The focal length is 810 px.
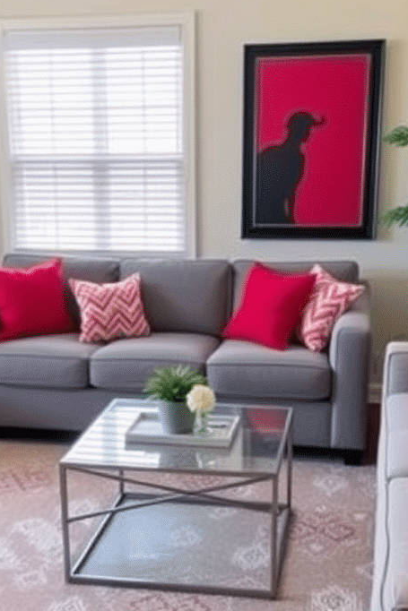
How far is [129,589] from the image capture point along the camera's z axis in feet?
9.07

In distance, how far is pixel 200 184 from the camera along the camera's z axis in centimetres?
474

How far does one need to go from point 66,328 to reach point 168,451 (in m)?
1.70

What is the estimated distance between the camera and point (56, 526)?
10.6 feet

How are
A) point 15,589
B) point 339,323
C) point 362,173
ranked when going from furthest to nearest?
point 362,173, point 339,323, point 15,589

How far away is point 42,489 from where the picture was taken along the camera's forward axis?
140 inches

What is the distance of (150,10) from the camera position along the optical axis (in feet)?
15.0

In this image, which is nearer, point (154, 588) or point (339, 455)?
point (154, 588)

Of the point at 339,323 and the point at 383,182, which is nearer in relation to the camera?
the point at 339,323

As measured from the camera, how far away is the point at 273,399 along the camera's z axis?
3833 millimetres

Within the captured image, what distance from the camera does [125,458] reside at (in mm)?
2801

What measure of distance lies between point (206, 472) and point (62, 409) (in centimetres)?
154

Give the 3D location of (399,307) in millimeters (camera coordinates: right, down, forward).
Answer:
(1125, 13, 4694)

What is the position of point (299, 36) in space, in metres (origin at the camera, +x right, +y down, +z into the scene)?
(0.52, -1.49, 4.48)

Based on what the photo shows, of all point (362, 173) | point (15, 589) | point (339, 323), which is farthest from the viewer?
point (362, 173)

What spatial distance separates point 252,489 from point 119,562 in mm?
827

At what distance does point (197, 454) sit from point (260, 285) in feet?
4.96

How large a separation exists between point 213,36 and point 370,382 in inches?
85.3

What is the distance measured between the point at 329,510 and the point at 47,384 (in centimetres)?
151

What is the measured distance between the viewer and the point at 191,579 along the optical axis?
2819 millimetres

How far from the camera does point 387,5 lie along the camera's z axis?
14.3 feet

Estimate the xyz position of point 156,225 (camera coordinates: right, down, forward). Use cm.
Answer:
(-29, -48, 484)

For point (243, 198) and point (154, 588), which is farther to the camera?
point (243, 198)
